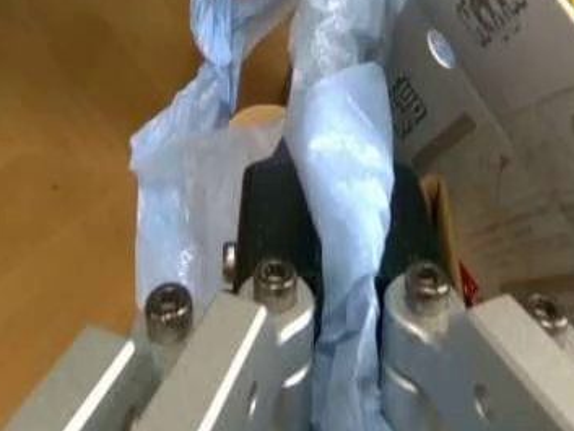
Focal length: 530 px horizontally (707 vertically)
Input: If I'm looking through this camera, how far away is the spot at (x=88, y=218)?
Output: 90.4 cm.
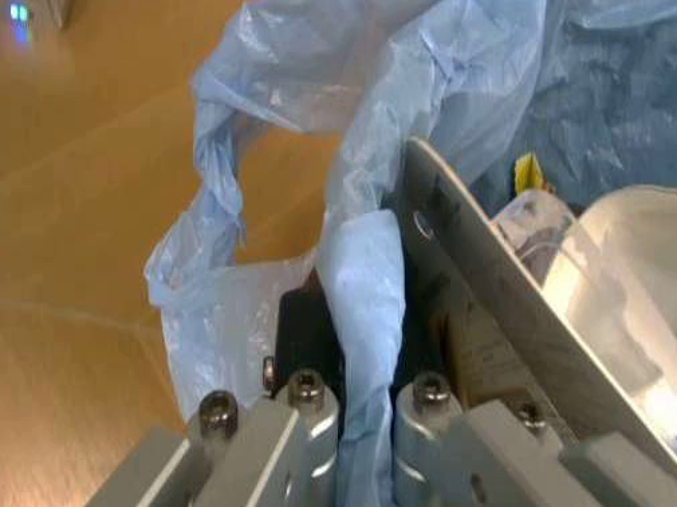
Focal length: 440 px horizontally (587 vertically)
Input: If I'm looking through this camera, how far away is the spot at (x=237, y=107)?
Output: 13.9 cm.
